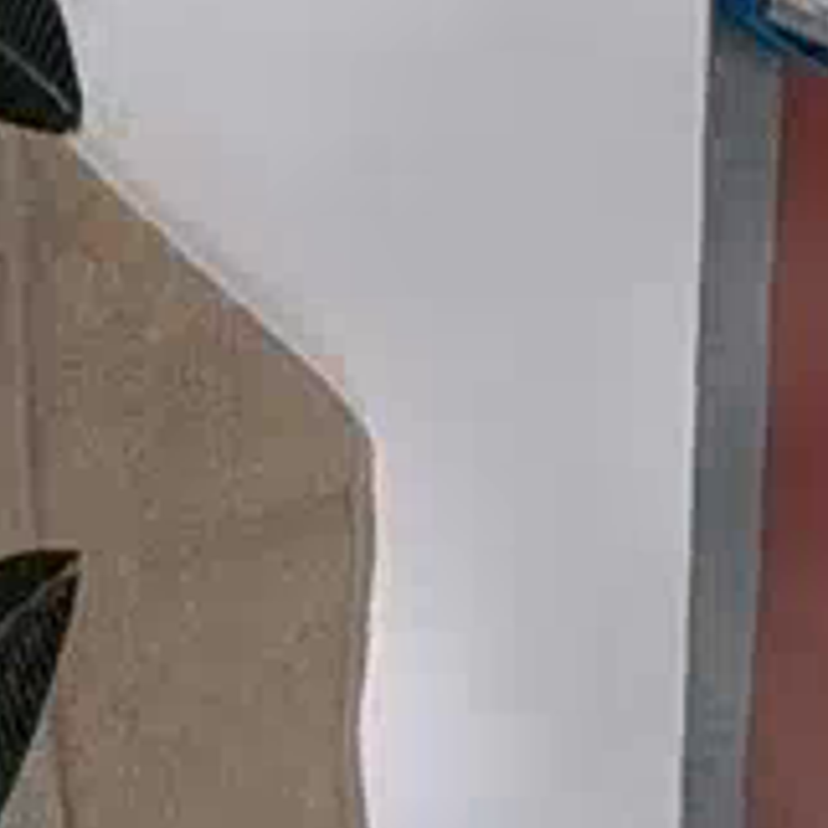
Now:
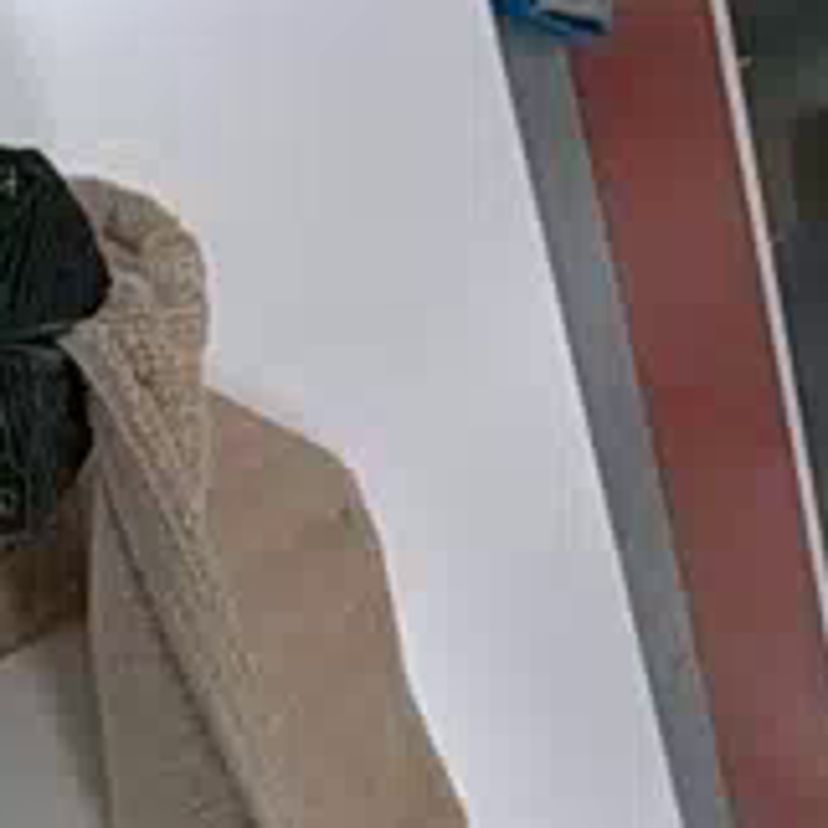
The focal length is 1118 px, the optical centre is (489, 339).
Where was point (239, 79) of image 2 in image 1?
out of view
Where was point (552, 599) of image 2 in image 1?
[587, 695]
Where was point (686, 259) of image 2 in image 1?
out of view
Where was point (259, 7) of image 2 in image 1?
out of view
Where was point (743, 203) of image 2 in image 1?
out of view
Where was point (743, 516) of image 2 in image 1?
out of view
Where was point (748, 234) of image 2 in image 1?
out of view
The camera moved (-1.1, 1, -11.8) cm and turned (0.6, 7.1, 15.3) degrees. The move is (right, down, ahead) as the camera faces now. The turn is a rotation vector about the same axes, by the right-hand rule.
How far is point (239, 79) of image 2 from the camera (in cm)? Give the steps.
Same point in image 1: out of view, so can't triangulate
Estimated depth ≈ 44.4 cm
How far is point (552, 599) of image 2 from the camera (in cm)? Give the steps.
Same point in image 1: (587, 695)
Lens distortion: small
Corrected for the turn = (587, 695) rotated by (-0.6, -7.1, -15.3) degrees = (541, 685)
Disparity in y = 685 − 599 = 86 px
Pixels from centre = 685 − 339 = 346 px
Depth = (focal length × move down − pixels from centre × move ahead) ÷ disparity = (1118 × 1 − 346 × (-11.8)) ÷ 86 = (1118 − (-4082.8)) ÷ 86 = 5200.8 ÷ 86 = 60.5 cm
